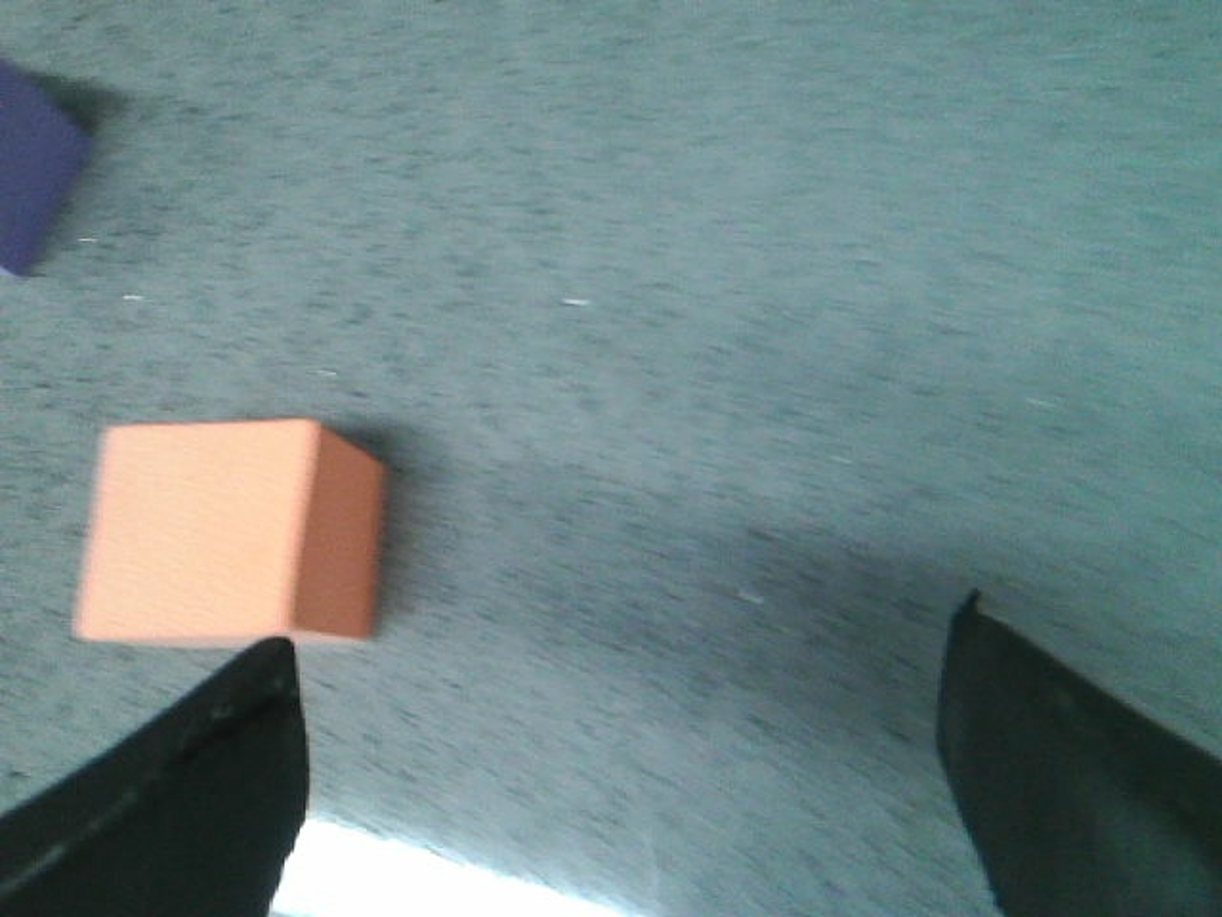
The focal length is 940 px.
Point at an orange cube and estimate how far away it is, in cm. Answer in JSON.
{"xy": [231, 530], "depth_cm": 25.5}
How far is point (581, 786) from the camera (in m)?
0.290
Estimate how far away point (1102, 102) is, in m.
0.337
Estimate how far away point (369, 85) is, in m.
0.361
